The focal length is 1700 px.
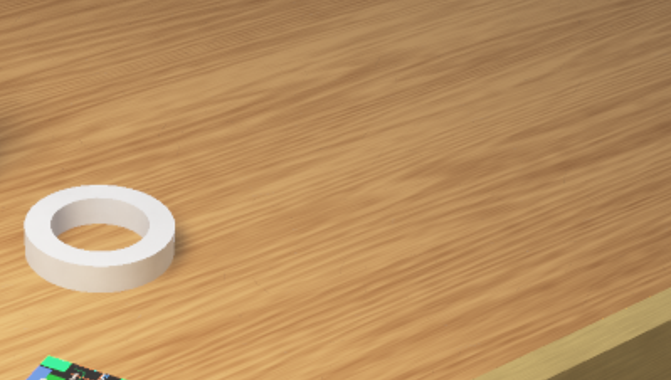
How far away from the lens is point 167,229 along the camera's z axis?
51.25 inches

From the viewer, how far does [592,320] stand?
1.288 m

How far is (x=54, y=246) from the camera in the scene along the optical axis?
126.9cm

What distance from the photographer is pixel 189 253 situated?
51.96 inches

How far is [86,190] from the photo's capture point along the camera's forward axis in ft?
4.394

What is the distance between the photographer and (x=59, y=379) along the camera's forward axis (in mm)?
1128

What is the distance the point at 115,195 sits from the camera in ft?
4.385

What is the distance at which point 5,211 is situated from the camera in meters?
1.349
